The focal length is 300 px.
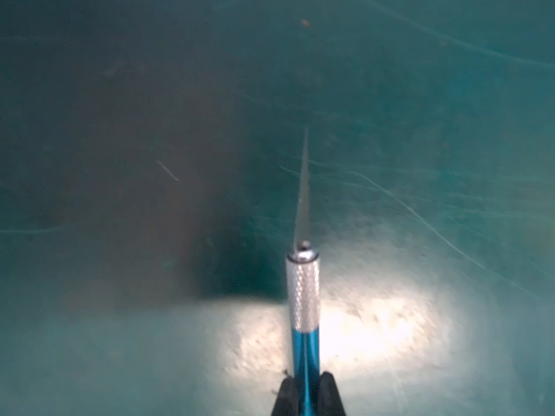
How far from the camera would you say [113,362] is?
12.1 cm

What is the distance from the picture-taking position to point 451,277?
118 mm

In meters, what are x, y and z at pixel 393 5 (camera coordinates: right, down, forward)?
(0.039, -0.063, 0.095)

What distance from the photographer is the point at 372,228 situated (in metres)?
0.112

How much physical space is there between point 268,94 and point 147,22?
0.041m

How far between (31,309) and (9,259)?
0.061 ft

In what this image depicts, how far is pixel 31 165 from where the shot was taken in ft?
0.341

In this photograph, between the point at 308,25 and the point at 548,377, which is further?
the point at 548,377

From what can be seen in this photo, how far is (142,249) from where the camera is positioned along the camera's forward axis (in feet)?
0.366

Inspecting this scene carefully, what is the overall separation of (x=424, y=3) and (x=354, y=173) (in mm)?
58

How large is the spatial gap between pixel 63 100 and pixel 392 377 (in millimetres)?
159

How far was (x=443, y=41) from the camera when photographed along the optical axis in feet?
0.320

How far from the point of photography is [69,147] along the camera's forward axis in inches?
4.06

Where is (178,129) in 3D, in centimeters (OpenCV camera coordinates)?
(-3.2, -2.4, 10.3)

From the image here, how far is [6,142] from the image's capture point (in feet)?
0.335

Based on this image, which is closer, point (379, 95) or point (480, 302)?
point (379, 95)

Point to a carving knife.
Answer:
(302, 293)

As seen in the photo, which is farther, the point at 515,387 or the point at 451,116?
the point at 515,387
